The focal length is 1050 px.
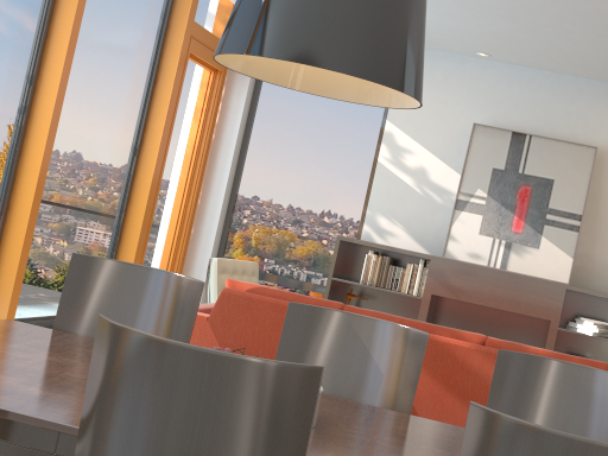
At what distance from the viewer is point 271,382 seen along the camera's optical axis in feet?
6.60

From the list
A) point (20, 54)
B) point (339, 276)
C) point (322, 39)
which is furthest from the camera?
point (339, 276)

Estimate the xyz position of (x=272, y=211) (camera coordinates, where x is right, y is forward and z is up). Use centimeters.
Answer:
(-31, 1067, 16)

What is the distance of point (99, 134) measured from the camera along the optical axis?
8661 mm

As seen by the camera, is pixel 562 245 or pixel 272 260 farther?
pixel 272 260

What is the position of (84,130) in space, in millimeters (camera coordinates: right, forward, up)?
(-1686, 8408, 762)

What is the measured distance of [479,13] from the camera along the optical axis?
327 inches

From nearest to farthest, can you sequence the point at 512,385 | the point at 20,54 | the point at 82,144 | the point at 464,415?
1. the point at 512,385
2. the point at 464,415
3. the point at 20,54
4. the point at 82,144

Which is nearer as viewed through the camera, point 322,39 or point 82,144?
point 322,39

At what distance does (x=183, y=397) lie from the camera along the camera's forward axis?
6.58 ft

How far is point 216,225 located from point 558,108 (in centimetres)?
355

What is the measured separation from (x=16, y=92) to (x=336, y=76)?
4.74 meters

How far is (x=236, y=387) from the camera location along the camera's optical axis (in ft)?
6.55

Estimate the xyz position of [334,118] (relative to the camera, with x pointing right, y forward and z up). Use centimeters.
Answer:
(31, 1057, 110)

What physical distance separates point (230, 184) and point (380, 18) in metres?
8.18

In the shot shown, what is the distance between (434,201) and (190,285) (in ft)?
22.4

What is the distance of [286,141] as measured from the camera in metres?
10.7

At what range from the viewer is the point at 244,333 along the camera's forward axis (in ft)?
18.4

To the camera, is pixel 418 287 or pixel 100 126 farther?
pixel 418 287

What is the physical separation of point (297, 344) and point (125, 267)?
0.68 metres

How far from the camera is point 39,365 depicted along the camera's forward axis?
2.91 meters

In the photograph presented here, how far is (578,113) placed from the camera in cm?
992

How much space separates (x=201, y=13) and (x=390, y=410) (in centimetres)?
718
